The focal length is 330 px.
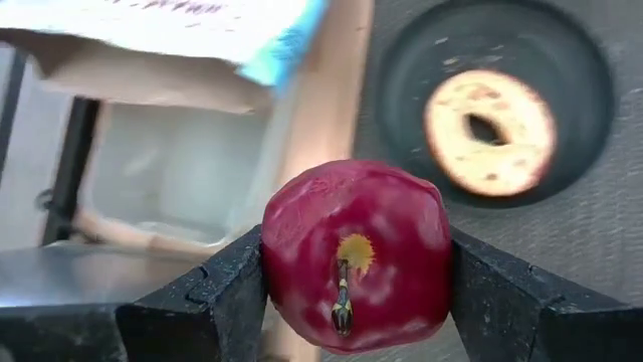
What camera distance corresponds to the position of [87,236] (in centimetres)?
35.1

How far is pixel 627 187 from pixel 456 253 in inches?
11.48

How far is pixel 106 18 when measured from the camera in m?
0.213

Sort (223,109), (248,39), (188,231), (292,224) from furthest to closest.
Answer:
(188,231) > (223,109) > (248,39) > (292,224)

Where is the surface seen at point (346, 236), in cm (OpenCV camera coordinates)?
(0.6, 1.4, 8.4)

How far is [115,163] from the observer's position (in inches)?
14.02

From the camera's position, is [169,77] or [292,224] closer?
[292,224]

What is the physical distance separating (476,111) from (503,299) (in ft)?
0.804

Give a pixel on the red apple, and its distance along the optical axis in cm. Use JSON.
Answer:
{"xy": [357, 254], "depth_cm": 8.4}

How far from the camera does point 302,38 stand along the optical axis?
209 mm

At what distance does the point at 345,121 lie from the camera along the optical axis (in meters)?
0.325

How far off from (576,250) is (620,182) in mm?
70

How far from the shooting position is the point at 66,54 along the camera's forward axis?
236 millimetres

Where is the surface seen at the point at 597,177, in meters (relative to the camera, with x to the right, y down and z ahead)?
(0.238, -0.006, 0.281)

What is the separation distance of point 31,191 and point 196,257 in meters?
0.223

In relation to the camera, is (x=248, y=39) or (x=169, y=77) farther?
(x=169, y=77)

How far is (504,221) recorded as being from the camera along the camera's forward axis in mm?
288

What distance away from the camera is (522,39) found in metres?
0.294
